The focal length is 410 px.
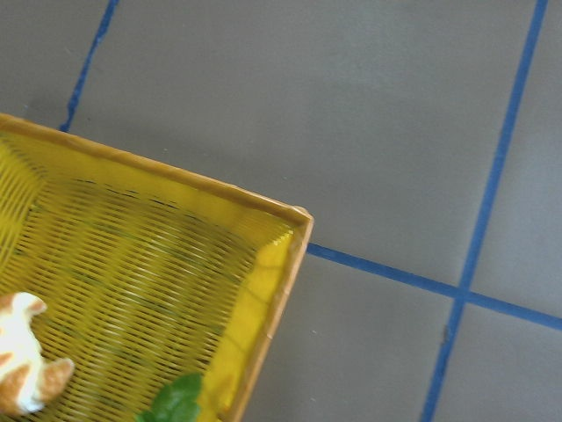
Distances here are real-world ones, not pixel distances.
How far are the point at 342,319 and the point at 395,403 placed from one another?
0.083m

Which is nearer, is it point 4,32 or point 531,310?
point 531,310

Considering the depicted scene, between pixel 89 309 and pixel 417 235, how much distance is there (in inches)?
11.89

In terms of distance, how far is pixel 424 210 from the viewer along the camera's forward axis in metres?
0.368

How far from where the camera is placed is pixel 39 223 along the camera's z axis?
1.229ft

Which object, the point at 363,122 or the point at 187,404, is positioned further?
the point at 363,122

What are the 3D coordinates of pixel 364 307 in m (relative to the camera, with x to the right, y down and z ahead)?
(0.073, 0.086, 0.360)

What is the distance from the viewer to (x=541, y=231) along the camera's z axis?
0.361 m

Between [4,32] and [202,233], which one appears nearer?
[202,233]

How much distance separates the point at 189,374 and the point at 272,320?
105 millimetres

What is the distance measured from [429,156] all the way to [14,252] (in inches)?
15.43

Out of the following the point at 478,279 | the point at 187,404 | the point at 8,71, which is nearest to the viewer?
the point at 187,404

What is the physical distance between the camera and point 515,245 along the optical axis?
1.183ft

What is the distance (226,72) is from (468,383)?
35.8 cm

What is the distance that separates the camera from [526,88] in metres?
0.378

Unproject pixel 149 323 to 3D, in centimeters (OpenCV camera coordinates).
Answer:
(-11.7, 10.1, 35.9)

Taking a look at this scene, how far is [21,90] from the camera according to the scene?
404 millimetres

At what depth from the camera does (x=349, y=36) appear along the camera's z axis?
393 mm

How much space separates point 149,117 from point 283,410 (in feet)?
0.970

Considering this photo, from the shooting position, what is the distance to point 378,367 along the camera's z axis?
353mm

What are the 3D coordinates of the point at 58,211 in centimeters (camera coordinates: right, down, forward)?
(-20.7, 0.2, 37.5)

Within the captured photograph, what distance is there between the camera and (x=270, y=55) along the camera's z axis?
1.295 ft

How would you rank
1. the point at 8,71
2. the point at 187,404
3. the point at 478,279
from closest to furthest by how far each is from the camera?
1. the point at 187,404
2. the point at 478,279
3. the point at 8,71
